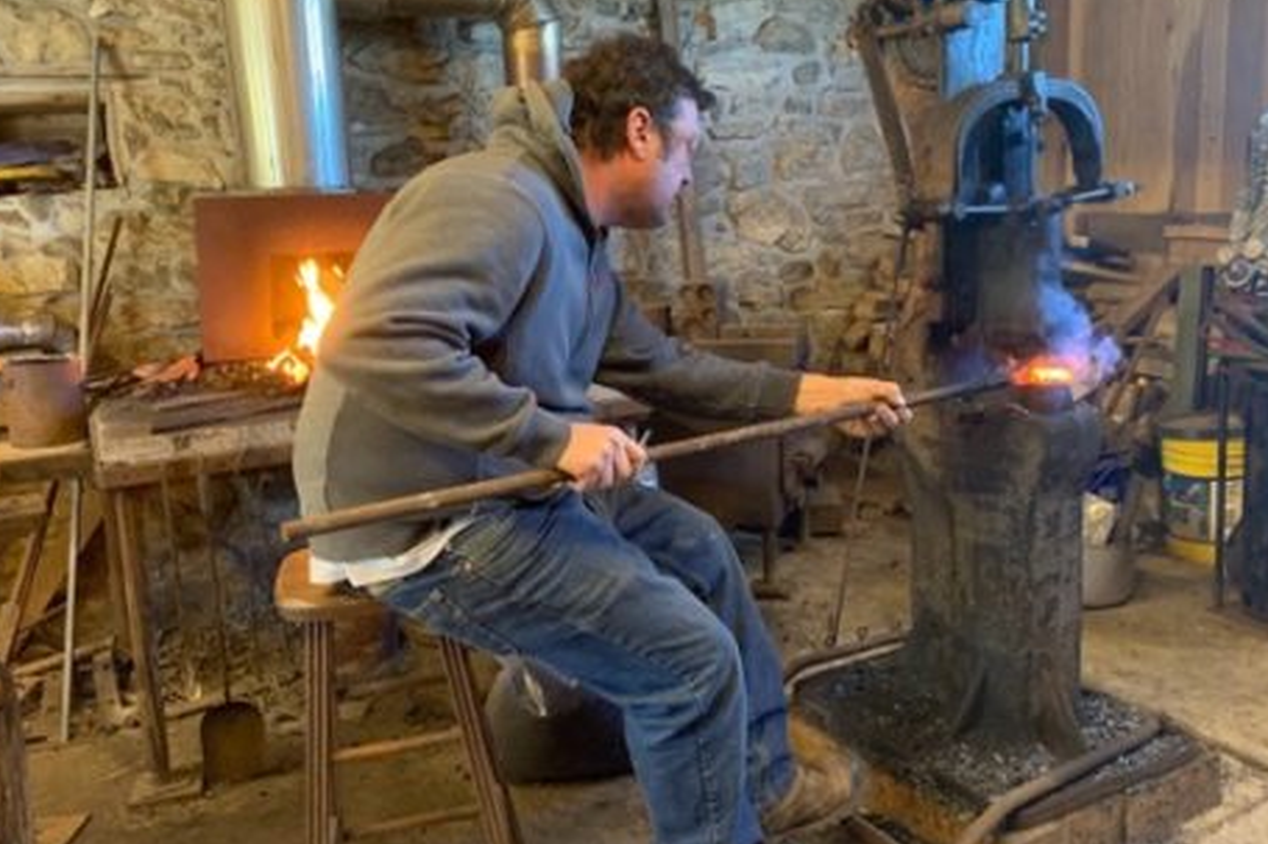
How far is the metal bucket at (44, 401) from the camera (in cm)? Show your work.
Edge pixels: (44, 354), (44, 448)
True span: about 22.0 cm
Span in the image = 448 - 354 = 94 px
Focal length: about 1210 px
Depth = focal length * true span / span in the image = 1210 * 22.0 / 94 = 283.2 cm
